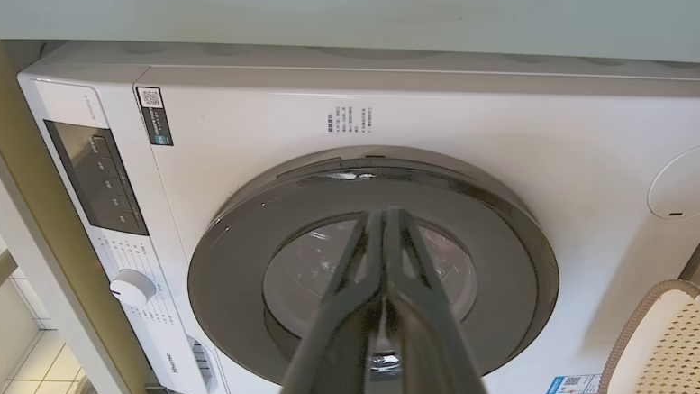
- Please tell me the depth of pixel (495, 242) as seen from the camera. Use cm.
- ~52.2 cm.
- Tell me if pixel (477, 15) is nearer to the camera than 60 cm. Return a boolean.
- True
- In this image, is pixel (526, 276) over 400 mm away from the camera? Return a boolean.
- True
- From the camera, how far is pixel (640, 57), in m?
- ~0.412 m.
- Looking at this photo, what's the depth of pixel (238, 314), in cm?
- ~63.3 cm.
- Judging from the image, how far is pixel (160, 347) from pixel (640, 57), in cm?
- ~78.1 cm.
